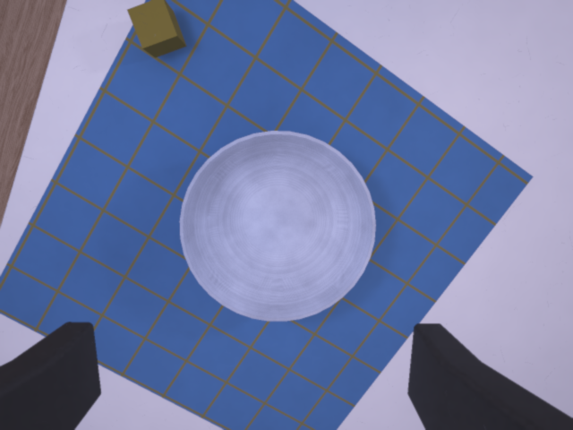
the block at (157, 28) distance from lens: 303 mm.
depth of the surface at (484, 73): 352 mm.
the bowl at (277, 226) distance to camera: 373 mm.
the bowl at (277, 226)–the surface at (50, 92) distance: 266 mm.
